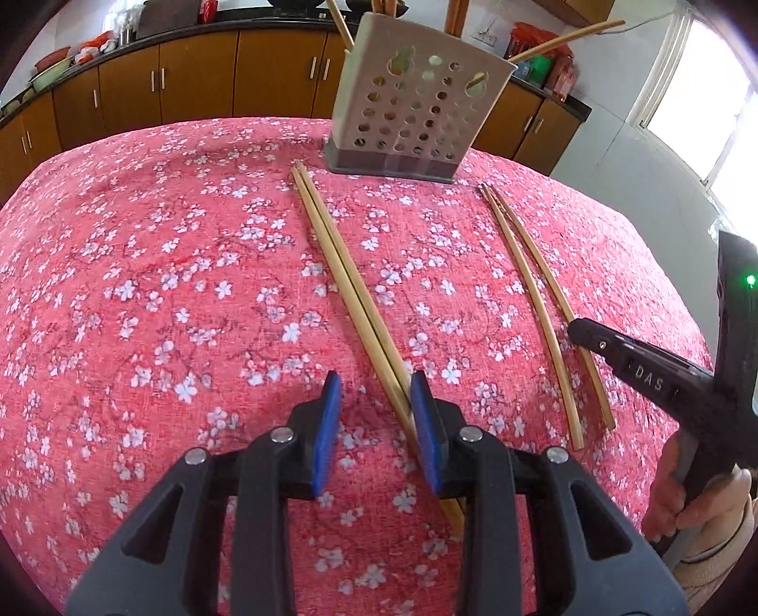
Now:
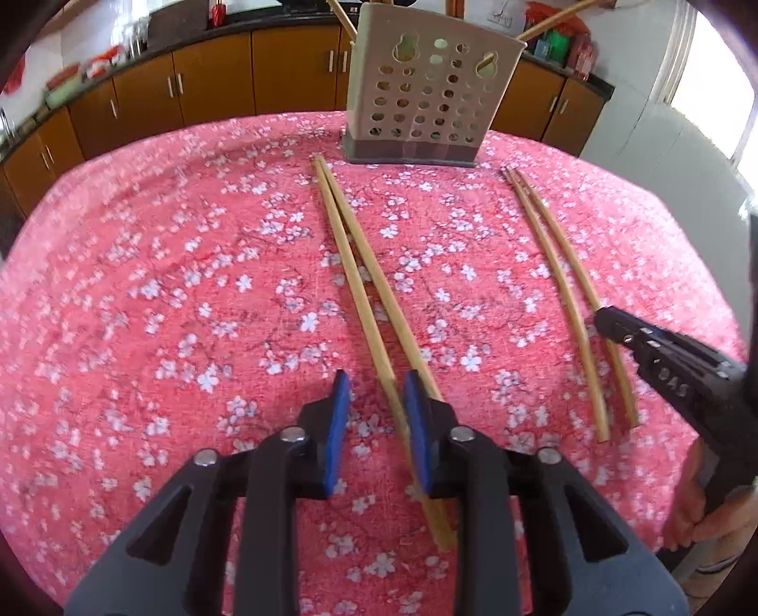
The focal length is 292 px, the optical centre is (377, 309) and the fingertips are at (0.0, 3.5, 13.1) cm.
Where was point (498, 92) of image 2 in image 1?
[483, 111]
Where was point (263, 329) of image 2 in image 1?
[244, 338]
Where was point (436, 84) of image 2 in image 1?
[425, 100]
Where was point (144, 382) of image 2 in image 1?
[118, 389]
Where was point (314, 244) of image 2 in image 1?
[295, 253]
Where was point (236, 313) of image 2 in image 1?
[215, 321]
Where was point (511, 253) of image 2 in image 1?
[488, 269]
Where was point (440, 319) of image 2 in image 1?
[421, 332]
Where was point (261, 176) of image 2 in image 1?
[242, 179]
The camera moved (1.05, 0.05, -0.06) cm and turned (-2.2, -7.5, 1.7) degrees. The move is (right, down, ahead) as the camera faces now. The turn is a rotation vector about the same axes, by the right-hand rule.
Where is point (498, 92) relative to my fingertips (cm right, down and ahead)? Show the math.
Match in image 1: (483, 111)
Lens distortion: too large to triangulate
Depth ≈ 18.3 cm
Right of the camera ≈ 10.4 cm
Down from the camera ≈ -18.7 cm
Offset = (right, down, depth) − fingertips = (10.4, -18.7, 18.3) − (0.0, 3.5, 13.1) = (10.4, -22.2, 5.2) cm
Would the fingertips close on that exact spot? no
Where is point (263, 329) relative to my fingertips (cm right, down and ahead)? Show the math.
Match in image 1: (244, 338)
Lens distortion: too large to triangulate
Depth ≈ 13.8 cm
Right of the camera ≈ -5.7 cm
Down from the camera ≈ 1.0 cm
Offset = (right, down, depth) − fingertips = (-5.7, 1.0, 13.8) − (0.0, 3.5, 13.1) = (-5.7, -2.5, 0.7) cm
Would the fingertips close on that exact spot? no
